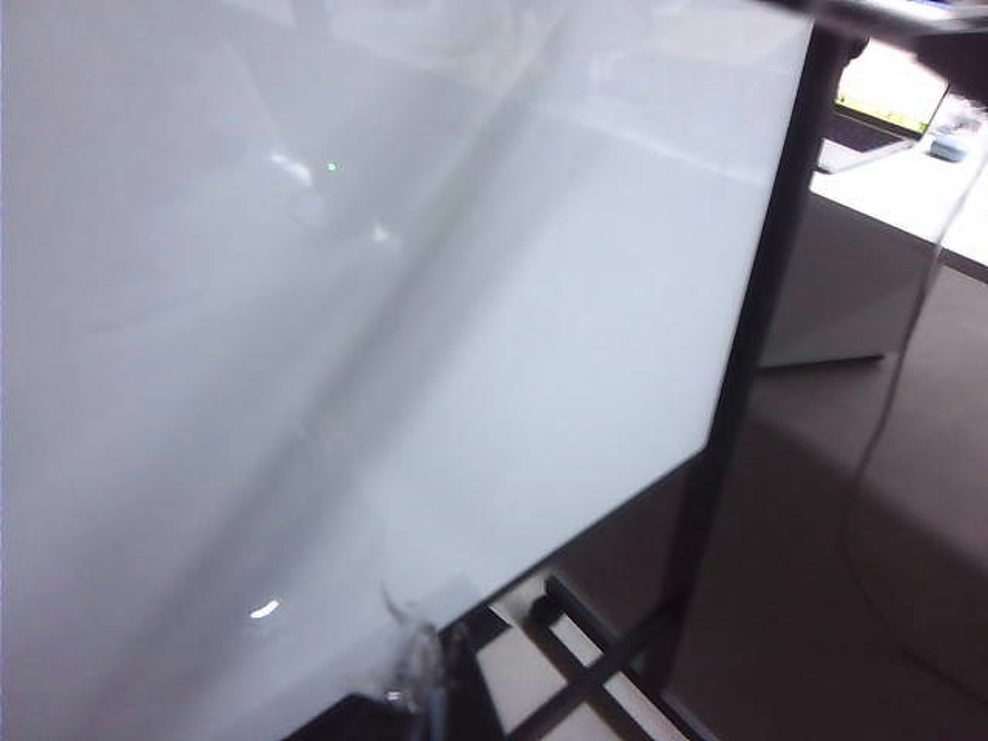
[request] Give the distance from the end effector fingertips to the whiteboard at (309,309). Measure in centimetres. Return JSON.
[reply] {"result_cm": 29.1}
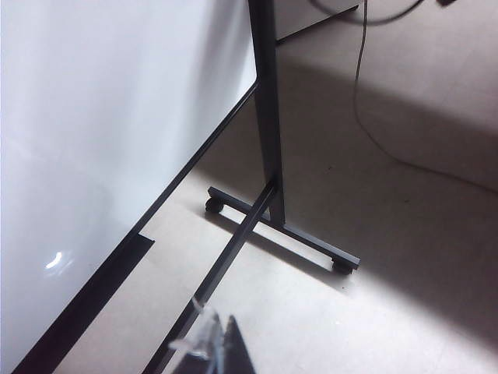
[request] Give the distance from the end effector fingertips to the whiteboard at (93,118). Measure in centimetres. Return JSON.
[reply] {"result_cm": 29.2}
